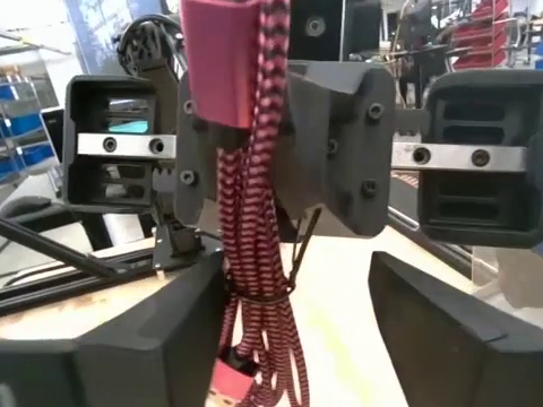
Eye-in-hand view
Of point (122, 199) and point (26, 77), the camera is closer to point (122, 199).
Of point (497, 36) and point (537, 144), the camera is closer to point (537, 144).
Of point (11, 150) and point (155, 45), the camera is closer to point (155, 45).
In camera coordinates, point (89, 200) has a depth of 15.5cm.
A string stretched from point (89, 200) to point (122, 199) would measure 1.3cm.
Point (11, 150) and point (155, 45) sit about 533.6cm from each other.
